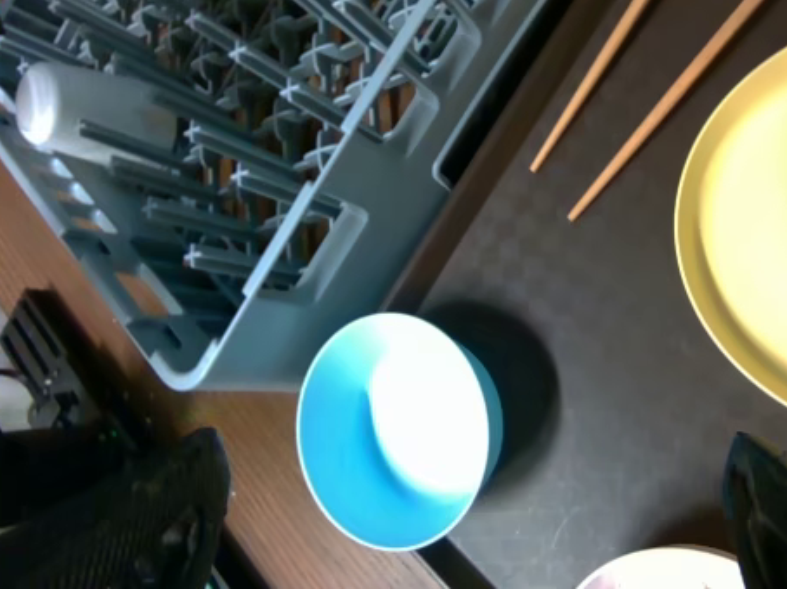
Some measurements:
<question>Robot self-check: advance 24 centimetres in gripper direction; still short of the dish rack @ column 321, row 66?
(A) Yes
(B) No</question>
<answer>A</answer>
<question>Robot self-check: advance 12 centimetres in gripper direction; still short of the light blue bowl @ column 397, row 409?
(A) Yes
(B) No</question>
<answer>A</answer>
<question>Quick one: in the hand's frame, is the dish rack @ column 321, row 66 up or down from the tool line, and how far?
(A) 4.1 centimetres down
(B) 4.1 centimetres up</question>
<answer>B</answer>
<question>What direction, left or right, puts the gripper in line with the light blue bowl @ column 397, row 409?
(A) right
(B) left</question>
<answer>B</answer>
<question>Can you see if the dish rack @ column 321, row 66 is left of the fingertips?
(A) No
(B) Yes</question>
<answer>B</answer>
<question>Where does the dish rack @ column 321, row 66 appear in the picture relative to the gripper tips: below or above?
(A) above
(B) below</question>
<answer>A</answer>
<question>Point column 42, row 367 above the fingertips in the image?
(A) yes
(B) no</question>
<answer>A</answer>
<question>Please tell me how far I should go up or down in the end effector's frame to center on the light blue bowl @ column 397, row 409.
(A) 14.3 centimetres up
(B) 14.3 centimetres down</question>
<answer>B</answer>
